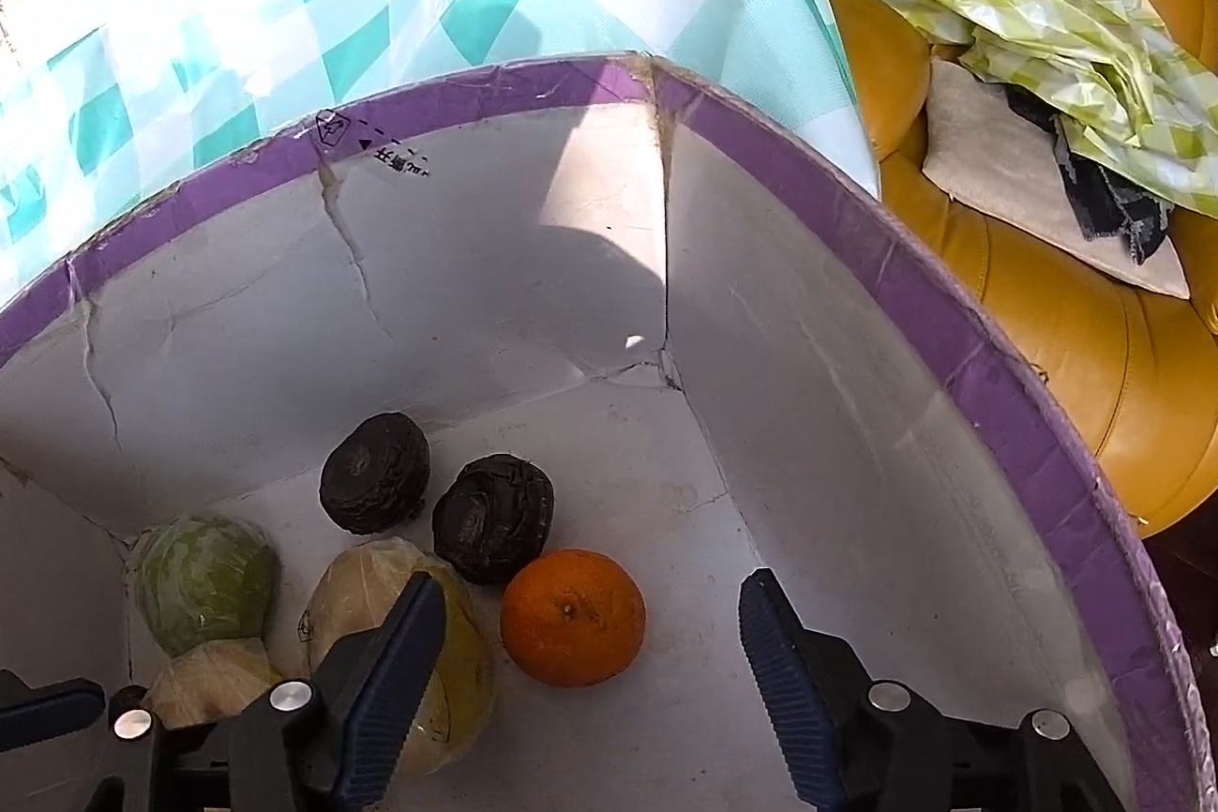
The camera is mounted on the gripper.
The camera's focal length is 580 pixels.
[INFO] the small orange at <570, 614> width across: 0.036 meters.
